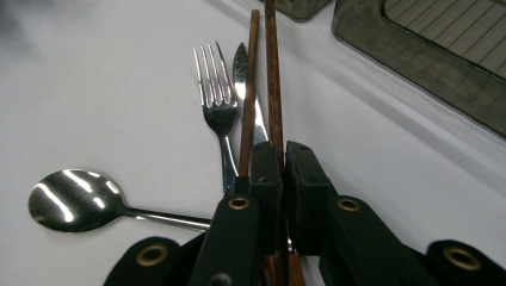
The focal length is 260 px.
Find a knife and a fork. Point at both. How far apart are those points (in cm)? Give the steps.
Knife: pixel (239, 66), depth ≈ 18.7 cm
Fork: pixel (218, 94), depth ≈ 18.0 cm
Difference in the image plane ≈ 2.6 cm
Depth difference = 18.7 − 18.0 = 0.7 cm
Total distance = √(difference in the image plane² + depth difference²) = √(2.6² + 0.7²) = 2.7 cm
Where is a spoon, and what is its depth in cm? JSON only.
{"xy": [76, 203], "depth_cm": 14.5}
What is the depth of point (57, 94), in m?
0.204
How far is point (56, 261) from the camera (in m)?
0.143
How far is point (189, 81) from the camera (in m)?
0.191
